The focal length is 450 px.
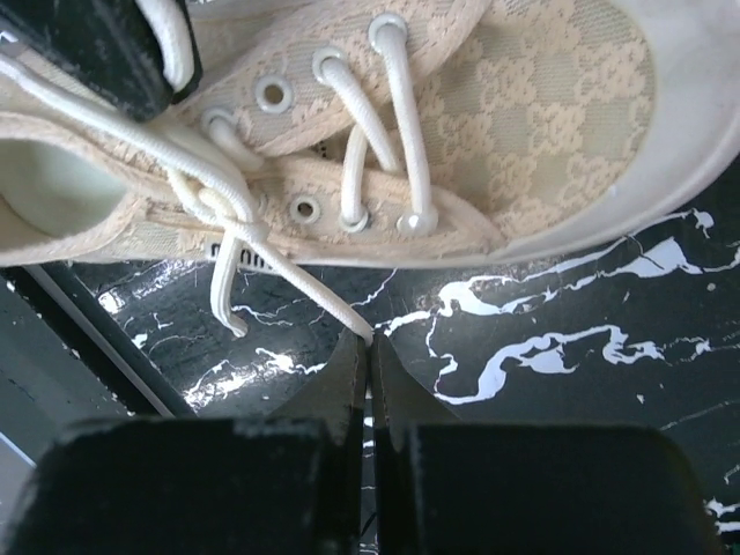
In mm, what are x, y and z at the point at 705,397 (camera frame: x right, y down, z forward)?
(143, 50, 193)

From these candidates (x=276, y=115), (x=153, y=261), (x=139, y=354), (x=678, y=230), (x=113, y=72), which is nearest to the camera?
(x=113, y=72)

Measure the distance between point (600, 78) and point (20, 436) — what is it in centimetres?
40.2

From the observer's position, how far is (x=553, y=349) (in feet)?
0.649

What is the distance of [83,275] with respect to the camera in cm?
23.6

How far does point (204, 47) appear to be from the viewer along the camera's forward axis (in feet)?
0.354

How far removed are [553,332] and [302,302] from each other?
11.3 cm

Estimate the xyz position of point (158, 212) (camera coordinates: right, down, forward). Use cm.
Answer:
(-5.9, -1.9, 12.2)

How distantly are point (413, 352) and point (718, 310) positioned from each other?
124 mm

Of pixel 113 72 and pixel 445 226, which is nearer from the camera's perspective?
pixel 113 72

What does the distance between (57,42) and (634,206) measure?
13.0cm

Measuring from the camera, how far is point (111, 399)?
0.280 m

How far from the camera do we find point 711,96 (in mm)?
99

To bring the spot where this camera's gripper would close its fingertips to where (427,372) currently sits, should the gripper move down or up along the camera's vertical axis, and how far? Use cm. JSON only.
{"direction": "down", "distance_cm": 2.4}

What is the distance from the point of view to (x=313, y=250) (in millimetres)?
133

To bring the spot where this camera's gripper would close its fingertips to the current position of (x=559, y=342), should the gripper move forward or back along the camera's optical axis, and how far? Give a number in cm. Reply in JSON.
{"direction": "forward", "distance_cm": 4.6}

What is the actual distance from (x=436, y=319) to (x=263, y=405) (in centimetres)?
11.7

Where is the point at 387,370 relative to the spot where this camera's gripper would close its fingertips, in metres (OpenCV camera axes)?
(0.005, 0.001, -0.045)

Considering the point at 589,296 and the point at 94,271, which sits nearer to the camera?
the point at 589,296

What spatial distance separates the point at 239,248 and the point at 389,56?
2.41 inches

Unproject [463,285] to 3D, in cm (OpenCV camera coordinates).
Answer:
(3.7, 0.1, 19.2)

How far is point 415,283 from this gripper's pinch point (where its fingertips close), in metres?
0.055

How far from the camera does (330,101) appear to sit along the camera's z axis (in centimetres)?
10.9

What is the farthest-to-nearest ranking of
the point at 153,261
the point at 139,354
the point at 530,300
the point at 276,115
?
the point at 139,354, the point at 153,261, the point at 530,300, the point at 276,115

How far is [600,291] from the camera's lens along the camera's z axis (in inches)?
7.11

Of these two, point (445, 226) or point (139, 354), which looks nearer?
point (445, 226)

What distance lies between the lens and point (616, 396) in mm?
203
